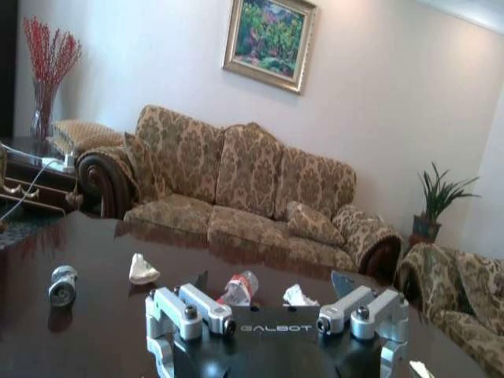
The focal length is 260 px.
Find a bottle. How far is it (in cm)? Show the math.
Position in the image: (242, 287)
Edges: (227, 283), (251, 297)
Span in pixels = √((251 − 227)² + (297 − 283)²) = 28 px
True span ≈ 9.0 cm
Distance = focal length × true span / span in pixels = 260 × 9.0 / 28 = 83.6 cm
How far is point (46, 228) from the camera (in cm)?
100.1
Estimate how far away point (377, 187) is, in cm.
279.9
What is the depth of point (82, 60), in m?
2.35
